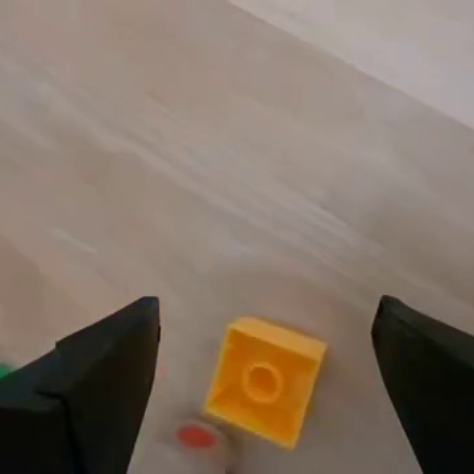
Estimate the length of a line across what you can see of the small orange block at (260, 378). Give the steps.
Actual size ≈ 3.3 cm
Edges: (217, 365), (311, 395)
Size in the image = sqrt((311 - 217)^2 + (395 - 365)^2) = 99 px
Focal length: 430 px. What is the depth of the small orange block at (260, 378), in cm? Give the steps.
Depth = focal length * actual size / size in the image = 430 * 3.3 / 99 = 14.3 cm
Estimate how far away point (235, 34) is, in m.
0.17
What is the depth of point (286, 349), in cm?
14.0
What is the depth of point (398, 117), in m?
0.15
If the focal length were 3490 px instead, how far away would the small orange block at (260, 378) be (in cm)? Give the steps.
Depth = focal length * actual size / size in the image = 3490 * 3.3 / 99 = 116.3 cm
